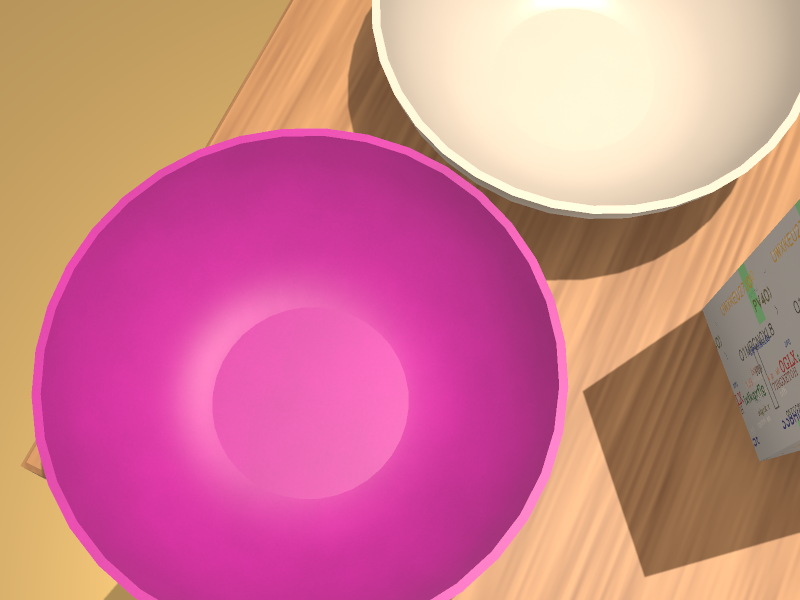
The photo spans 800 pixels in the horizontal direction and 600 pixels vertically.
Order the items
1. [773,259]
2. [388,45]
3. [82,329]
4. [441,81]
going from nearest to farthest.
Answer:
[773,259] → [82,329] → [388,45] → [441,81]

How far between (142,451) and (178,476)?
0.016m

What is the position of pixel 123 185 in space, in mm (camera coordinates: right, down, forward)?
(-336, -139, 1331)

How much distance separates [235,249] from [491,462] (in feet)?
0.406

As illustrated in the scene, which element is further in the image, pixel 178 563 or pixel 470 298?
pixel 470 298

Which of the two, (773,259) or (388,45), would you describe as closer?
(773,259)

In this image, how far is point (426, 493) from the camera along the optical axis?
1.272ft

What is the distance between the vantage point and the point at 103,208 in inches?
52.01

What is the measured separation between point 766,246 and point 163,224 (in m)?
0.207

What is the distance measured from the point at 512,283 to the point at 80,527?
0.164 m

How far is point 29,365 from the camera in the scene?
1259mm

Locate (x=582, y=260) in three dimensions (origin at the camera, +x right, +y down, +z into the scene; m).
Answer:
(0.071, -0.015, 0.427)

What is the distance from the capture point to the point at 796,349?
34.8cm

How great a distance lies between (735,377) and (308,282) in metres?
0.163

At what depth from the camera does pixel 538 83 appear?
447 millimetres

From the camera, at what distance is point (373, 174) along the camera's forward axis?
1.301 feet

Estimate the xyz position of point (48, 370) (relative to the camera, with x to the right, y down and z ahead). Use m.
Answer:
(-0.116, 0.023, 0.362)

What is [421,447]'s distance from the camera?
398 millimetres

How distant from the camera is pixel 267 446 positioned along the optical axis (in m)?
0.399

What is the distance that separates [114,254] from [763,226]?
248mm

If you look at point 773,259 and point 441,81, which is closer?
point 773,259

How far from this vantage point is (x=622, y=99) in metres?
0.445

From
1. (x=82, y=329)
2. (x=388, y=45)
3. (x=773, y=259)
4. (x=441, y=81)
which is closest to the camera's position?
(x=773, y=259)
